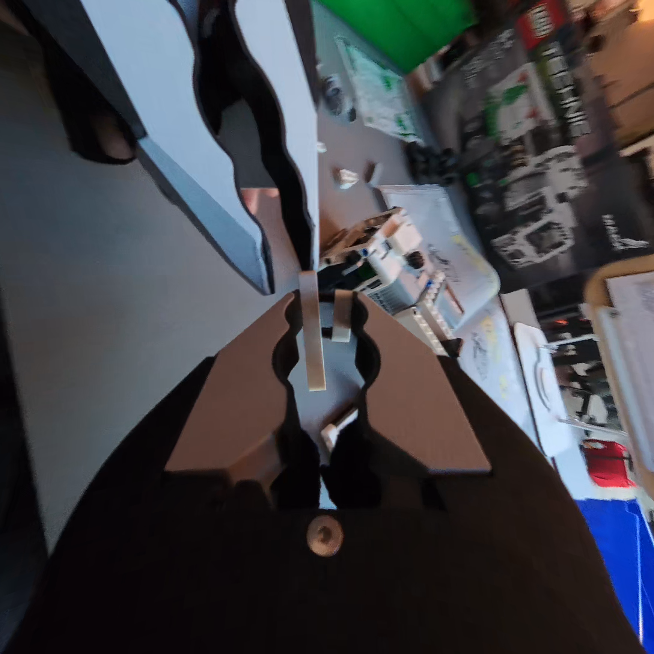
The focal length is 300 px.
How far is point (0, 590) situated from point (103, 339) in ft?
0.603

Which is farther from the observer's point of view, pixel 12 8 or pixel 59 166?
pixel 59 166

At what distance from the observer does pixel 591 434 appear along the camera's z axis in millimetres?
3510

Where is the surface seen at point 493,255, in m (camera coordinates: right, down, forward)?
(0.286, -0.123, 0.516)

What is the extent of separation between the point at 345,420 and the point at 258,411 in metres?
0.157

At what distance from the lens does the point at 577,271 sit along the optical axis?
1.496 feet

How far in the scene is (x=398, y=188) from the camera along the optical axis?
0.376 m

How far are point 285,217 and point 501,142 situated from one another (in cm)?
47.5

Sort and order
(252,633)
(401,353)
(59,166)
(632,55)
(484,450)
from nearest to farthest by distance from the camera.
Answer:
(252,633)
(484,450)
(401,353)
(59,166)
(632,55)

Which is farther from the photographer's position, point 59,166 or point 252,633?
point 59,166

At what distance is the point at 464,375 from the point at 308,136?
4.24 inches

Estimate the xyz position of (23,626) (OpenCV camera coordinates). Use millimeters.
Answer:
(-44, 43, 44)

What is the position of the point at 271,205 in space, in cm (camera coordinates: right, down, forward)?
(-4.4, -9.5, 23.9)

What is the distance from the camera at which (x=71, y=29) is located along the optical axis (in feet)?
0.252

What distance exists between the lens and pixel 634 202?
1.280 ft

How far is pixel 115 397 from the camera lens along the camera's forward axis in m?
0.146

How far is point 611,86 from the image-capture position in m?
4.657

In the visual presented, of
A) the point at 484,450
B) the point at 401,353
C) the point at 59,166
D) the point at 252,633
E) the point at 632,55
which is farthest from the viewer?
the point at 632,55

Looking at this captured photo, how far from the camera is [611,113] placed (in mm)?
371

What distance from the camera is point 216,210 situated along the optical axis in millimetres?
104

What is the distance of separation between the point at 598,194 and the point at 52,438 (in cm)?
60.3

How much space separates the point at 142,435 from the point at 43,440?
0.314 ft

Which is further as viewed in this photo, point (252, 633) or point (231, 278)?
point (231, 278)
